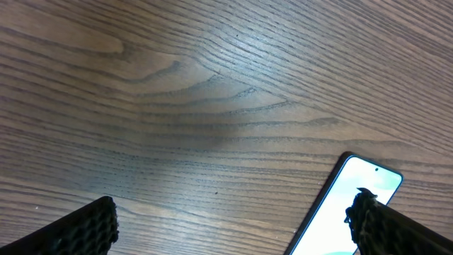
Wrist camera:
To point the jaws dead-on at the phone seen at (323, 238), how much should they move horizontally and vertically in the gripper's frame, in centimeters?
right: 10.1 centimeters / down: 13.8 centimeters

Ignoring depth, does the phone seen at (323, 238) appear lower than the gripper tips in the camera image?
yes

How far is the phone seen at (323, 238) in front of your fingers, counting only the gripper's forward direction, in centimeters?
9.5 centimeters

